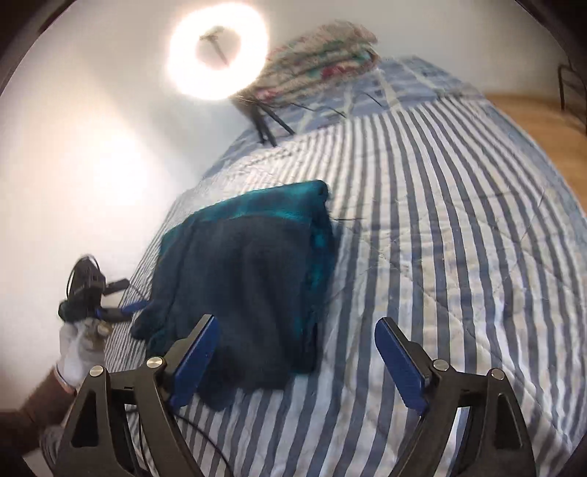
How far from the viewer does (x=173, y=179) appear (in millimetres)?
706

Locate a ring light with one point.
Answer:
(216, 50)

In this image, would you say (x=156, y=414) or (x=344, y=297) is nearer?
(x=156, y=414)

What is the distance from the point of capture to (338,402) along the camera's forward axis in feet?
0.536

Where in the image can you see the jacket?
(252, 279)

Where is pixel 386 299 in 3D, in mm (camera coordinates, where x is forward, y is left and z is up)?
(196, -85, -42)

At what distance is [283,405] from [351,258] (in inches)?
6.68

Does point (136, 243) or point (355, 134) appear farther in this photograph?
point (136, 243)

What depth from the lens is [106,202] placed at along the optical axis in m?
0.495

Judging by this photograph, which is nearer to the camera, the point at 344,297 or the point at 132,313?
the point at 344,297

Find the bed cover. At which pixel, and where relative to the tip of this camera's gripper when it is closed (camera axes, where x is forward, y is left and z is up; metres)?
(459,257), offset (0.044, -0.153, 0.033)

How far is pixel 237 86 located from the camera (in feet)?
1.605

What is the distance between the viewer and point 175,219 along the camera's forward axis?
0.629 m

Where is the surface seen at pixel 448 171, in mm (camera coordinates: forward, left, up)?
(224, -193, 103)

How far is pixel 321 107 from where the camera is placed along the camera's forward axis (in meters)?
0.688

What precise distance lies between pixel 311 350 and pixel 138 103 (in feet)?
3.115

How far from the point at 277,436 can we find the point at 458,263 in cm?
24.2

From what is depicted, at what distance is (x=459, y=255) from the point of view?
173 mm

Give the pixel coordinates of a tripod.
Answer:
[279,119]

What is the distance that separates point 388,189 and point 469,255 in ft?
0.442

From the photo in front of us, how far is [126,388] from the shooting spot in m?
0.048
